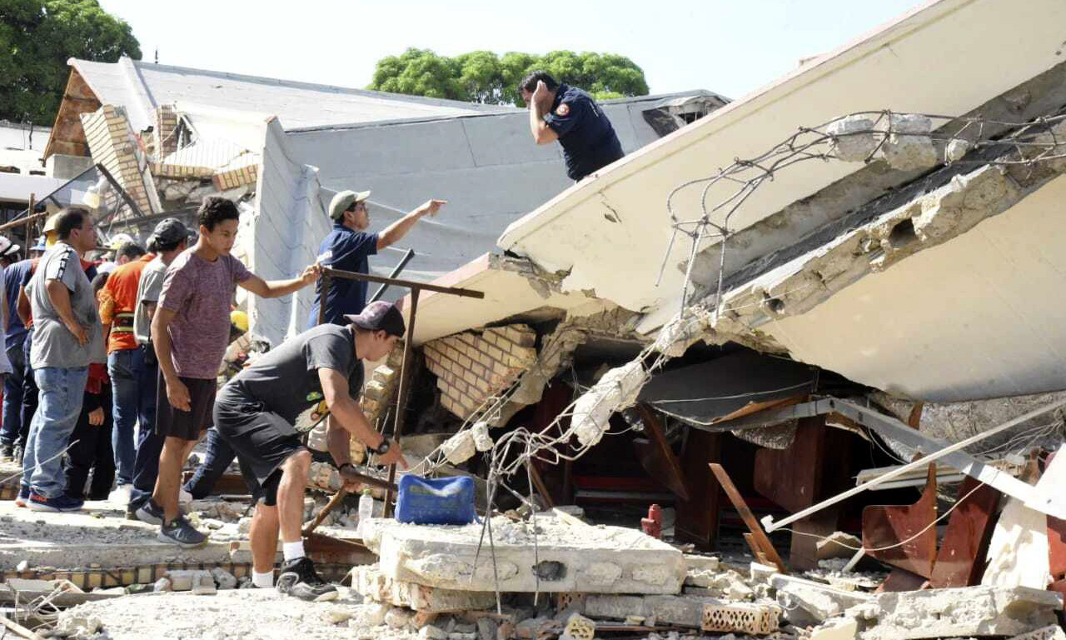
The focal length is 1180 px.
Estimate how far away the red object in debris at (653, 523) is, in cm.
593.4
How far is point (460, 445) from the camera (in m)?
7.547
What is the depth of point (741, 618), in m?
4.820
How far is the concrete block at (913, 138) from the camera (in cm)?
469.1
